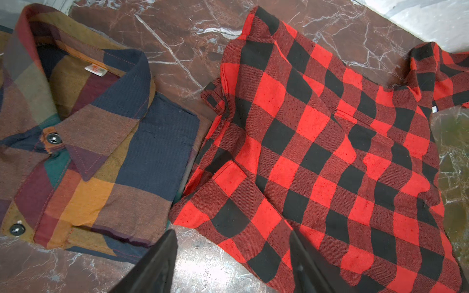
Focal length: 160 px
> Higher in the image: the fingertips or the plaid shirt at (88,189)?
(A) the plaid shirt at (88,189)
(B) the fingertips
A
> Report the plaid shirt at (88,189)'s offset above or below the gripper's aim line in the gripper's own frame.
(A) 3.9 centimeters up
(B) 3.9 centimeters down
B
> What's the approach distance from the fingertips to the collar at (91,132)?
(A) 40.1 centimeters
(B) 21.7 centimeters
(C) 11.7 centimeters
C
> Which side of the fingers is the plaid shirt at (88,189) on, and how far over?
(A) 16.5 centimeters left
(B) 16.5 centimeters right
A
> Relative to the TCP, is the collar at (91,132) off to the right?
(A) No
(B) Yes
A
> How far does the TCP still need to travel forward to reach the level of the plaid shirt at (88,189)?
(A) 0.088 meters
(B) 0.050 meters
A
